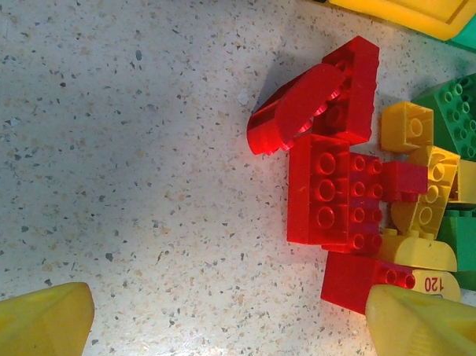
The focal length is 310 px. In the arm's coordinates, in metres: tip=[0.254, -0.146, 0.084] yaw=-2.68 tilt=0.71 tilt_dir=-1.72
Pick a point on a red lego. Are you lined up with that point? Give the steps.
Red lego: at (284, 117)
Spot straight below the gripper: (165, 265)
Gap right in the image: about 0.052 m
Gap up in the image: about 0.077 m
Image right, in the arm's axes = (cos(yaw), sin(yaw)) = (cos(-2.68), sin(-2.68)) = (-0.895, -0.445)
Image up, in the arm's axes = (-sin(yaw), cos(yaw)) = (0.445, -0.895)
Move = gap right * image right + gap up * image up = 0.052 * (-0.895, -0.445) + 0.077 * (0.445, -0.895) = (-0.012, -0.092) m
Target = tip + move = (0.254, -0.146) + (-0.012, -0.092) = (0.242, -0.238) m
Distance to move = sqrt((-0.012)^2 + (-0.092)^2) = 0.093 m
Lined up (within 0.02 m)? 0.093 >= 0.02, so no
